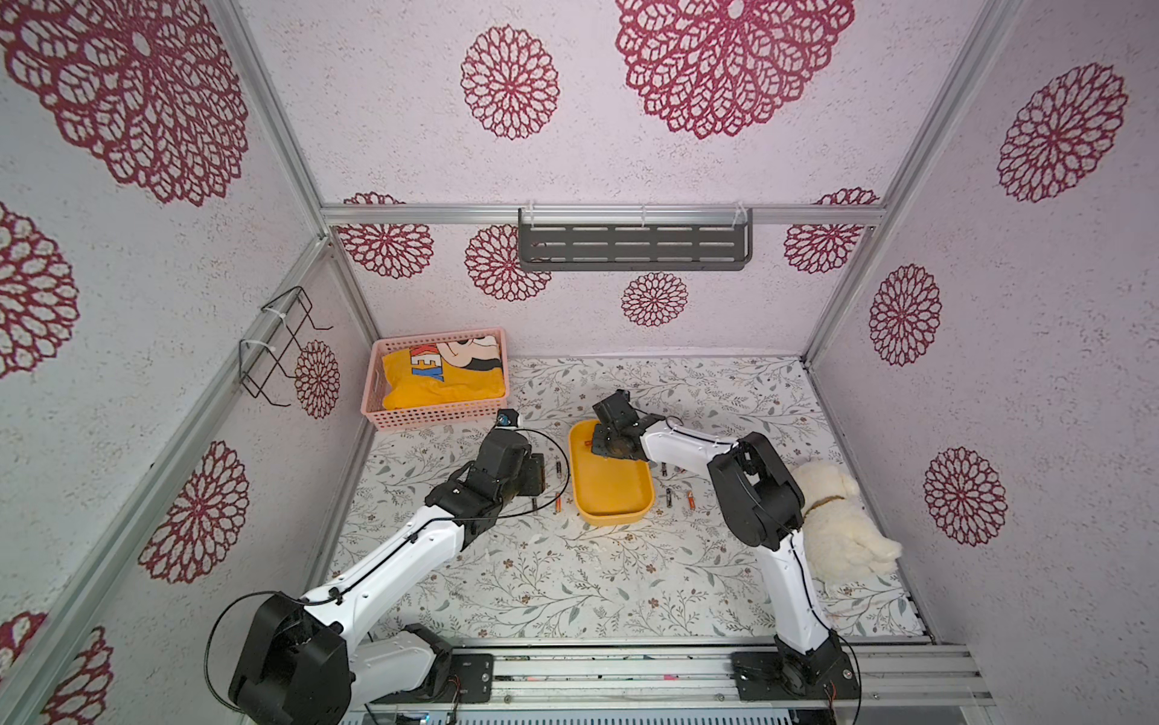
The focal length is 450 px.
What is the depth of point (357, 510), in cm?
96.2
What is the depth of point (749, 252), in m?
0.93
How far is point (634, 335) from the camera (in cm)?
123.9
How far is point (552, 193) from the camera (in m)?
0.93
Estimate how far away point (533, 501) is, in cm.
96.3
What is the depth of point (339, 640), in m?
0.41
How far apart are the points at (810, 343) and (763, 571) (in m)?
0.81
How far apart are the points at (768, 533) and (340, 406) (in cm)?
95.8
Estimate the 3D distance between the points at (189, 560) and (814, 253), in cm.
132.7
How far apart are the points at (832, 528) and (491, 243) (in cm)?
91.4
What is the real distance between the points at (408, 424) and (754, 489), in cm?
80.7
